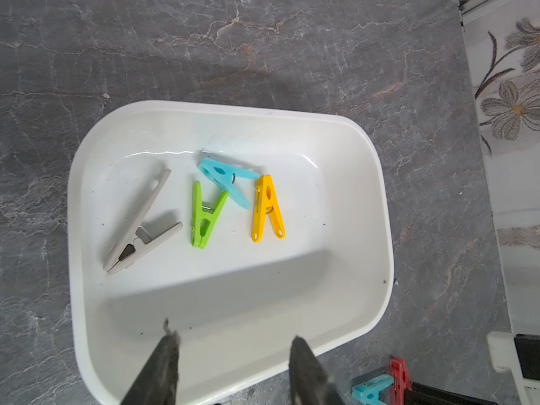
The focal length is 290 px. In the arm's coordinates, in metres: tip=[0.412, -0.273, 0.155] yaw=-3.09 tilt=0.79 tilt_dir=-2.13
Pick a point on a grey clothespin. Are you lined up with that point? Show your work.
Grey clothespin: at (120, 258)
Where the gripper would land if it went straight down: (136, 285)
Gap right in the image ≈ -0.013 m
Gap up in the image ≈ 0.018 m
Image right, in the arm's axes = (cos(yaw), sin(yaw)) = (cos(-3.09), sin(-3.09)) = (-0.999, -0.052)
Image up, in the arm's axes = (-sin(yaw), cos(yaw)) = (0.052, -0.999)
Move = gap right * image right + gap up * image up = -0.013 * (-0.999, -0.052) + 0.018 * (0.052, -0.999) = (0.014, -0.017) m
New position = tip + move = (0.412, -0.273) + (0.014, -0.017) = (0.426, -0.290) m
Distance to move = sqrt(0.014^2 + (-0.017)^2) = 0.022 m
Lined up (within 0.02 m)? 0.022 >= 0.02, so no
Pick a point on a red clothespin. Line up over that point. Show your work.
Red clothespin: at (397, 364)
Where the gripper would land if it went straight down: (136, 285)
Gap right in the image ≈ 0.290 m
Gap up in the image ≈ -0.104 m
Image right, in the arm's axes = (cos(yaw), sin(yaw)) = (cos(-3.09), sin(-3.09)) = (-0.999, -0.052)
Image up, in the arm's axes = (-sin(yaw), cos(yaw)) = (0.052, -0.999)
Move = gap right * image right + gap up * image up = 0.290 * (-0.999, -0.052) + (-0.104) * (0.052, -0.999) = (-0.295, 0.089) m
New position = tip + move = (0.412, -0.273) + (-0.295, 0.089) = (0.117, -0.184) m
Distance to move = sqrt((-0.295)^2 + 0.089^2) = 0.308 m
Lined up before the move (within 0.02 m)? 0.308 >= 0.02, so no
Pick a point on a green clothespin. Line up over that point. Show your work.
Green clothespin: at (205, 219)
Where the gripper would land if it went straight down: (136, 285)
Gap right in the image ≈ 0.050 m
Gap up in the image ≈ 0.044 m
Image right, in the arm's axes = (cos(yaw), sin(yaw)) = (cos(-3.09), sin(-3.09)) = (-0.999, -0.052)
Image up, in the arm's axes = (-sin(yaw), cos(yaw)) = (0.052, -0.999)
Move = gap right * image right + gap up * image up = 0.050 * (-0.999, -0.052) + 0.044 * (0.052, -0.999) = (-0.048, -0.047) m
New position = tip + move = (0.412, -0.273) + (-0.048, -0.047) = (0.364, -0.320) m
Distance to move = sqrt((-0.048)^2 + (-0.047)^2) = 0.067 m
Lined up before the move (within 0.02 m)? 0.067 >= 0.02, so no
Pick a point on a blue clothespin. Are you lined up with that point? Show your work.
Blue clothespin: at (222, 173)
Where the gripper would land if it went straight down: (136, 285)
Gap right in the image ≈ 0.063 m
Gap up in the image ≈ 0.079 m
Image right, in the arm's axes = (cos(yaw), sin(yaw)) = (cos(-3.09), sin(-3.09)) = (-0.999, -0.052)
Image up, in the arm's axes = (-sin(yaw), cos(yaw)) = (0.052, -0.999)
Move = gap right * image right + gap up * image up = 0.063 * (-0.999, -0.052) + 0.079 * (0.052, -0.999) = (-0.059, -0.082) m
New position = tip + move = (0.412, -0.273) + (-0.059, -0.082) = (0.353, -0.355) m
Distance to move = sqrt((-0.059)^2 + (-0.082)^2) = 0.101 m
Lined up (within 0.02 m)? 0.101 >= 0.02, so no
